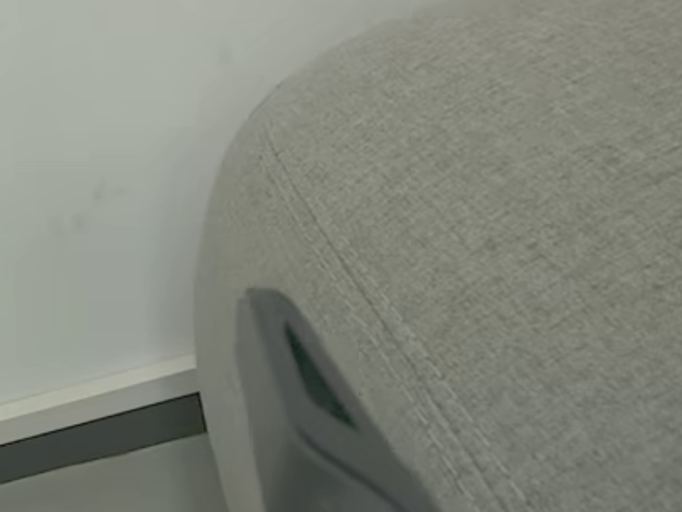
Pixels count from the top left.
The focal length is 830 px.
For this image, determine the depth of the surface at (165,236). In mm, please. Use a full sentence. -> The range from the camera to the surface at (165,236) is 515 mm.
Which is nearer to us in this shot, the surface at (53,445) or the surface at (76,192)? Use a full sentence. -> Measured from the camera, the closer of the surface at (53,445) and the surface at (76,192) is the surface at (76,192).
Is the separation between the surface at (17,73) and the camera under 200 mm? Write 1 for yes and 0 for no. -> 0
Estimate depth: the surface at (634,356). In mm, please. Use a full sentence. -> In this image, the depth of the surface at (634,356) is roughly 181 mm.
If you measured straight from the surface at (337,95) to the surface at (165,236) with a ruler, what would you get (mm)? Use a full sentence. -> The estimated distance from the surface at (165,236) to the surface at (337,95) is 249 mm.
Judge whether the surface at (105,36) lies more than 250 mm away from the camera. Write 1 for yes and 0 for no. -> 1
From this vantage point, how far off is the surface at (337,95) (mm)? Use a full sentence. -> The range from the camera to the surface at (337,95) is 295 mm.
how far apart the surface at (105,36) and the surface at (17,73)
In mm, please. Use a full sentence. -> Measured point to point, the surface at (105,36) and the surface at (17,73) are 52 mm apart.
